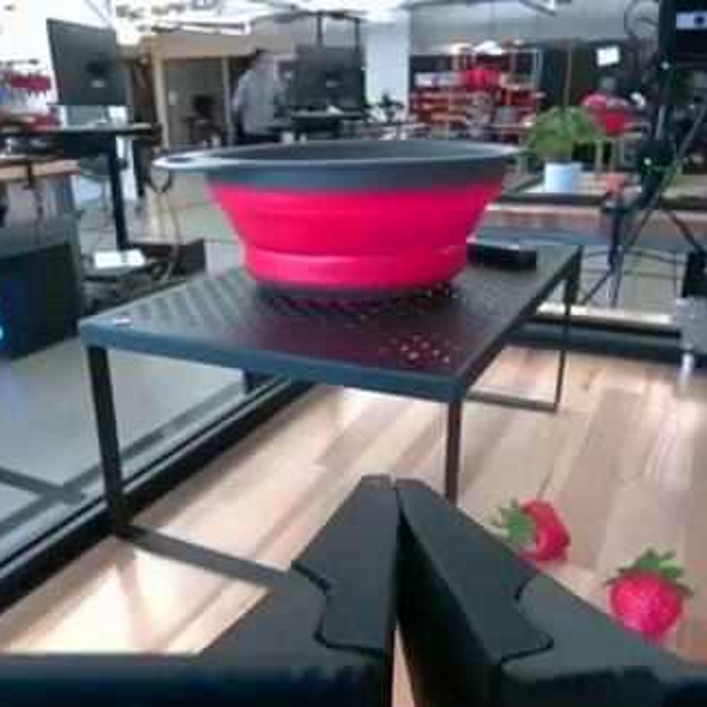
Operator: how much do i slide the jaws over and up or down so they're lined up on the fruit located at (648,594)
Measure in millimetres. Roughly is fine. Positive means right and down.
Robot: +147, +154
Operator: How far forward along the tool axis does the fruit located at (648,594) sit relative to the gripper's fingertips, in millimetres? Roughly is fine.
Robot: 200
